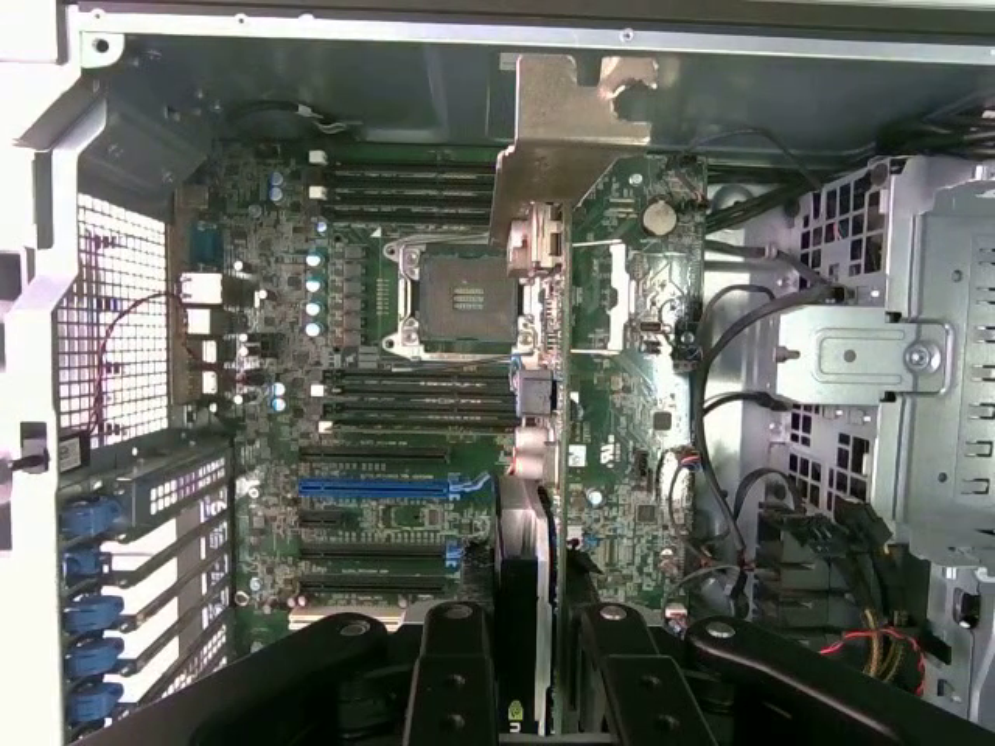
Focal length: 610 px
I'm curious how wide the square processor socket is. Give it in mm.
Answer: 59 mm, roughly.
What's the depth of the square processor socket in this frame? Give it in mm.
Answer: 368 mm or so.
